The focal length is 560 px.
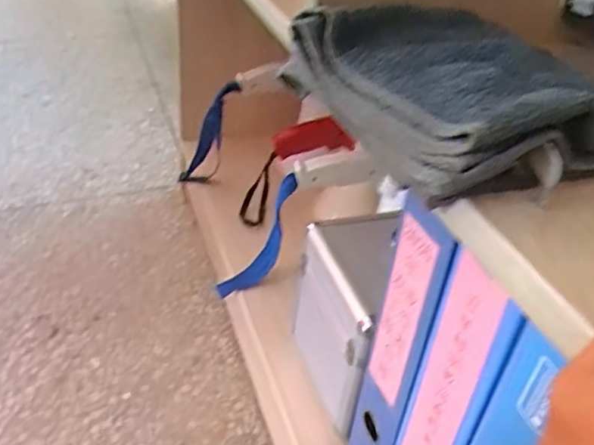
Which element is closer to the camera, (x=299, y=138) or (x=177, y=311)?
(x=299, y=138)

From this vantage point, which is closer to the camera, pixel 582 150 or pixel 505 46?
pixel 582 150

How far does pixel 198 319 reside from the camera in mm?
798

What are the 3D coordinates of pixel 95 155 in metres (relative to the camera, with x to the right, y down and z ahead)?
(-0.382, -0.128, 1.091)

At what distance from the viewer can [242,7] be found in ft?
3.18

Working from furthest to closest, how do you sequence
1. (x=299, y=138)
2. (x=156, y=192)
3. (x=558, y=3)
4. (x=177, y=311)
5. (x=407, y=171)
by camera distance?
(x=156, y=192) > (x=177, y=311) > (x=299, y=138) > (x=558, y=3) > (x=407, y=171)

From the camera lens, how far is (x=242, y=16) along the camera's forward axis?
3.225 feet

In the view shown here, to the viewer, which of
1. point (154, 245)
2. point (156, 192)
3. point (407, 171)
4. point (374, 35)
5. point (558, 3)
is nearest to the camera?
point (407, 171)

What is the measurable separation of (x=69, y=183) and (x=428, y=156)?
3.016 ft

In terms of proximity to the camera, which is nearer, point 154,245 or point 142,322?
point 142,322

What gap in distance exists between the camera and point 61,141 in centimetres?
109.3

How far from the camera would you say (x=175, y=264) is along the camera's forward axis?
2.875 ft

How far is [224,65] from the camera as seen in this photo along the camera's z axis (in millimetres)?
1080

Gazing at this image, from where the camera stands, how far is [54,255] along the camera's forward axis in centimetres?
87.1

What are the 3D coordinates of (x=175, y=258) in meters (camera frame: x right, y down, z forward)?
(-0.188, 0.056, 0.885)

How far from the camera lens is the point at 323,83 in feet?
0.98

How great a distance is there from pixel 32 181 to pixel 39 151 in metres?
0.08

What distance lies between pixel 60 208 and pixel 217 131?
321 mm

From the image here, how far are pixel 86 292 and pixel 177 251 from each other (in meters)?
0.14

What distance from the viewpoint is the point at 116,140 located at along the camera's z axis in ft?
3.75

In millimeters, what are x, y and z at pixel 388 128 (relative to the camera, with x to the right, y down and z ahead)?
(44, -45, 267)

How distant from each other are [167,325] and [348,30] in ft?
1.89

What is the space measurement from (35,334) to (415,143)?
678mm
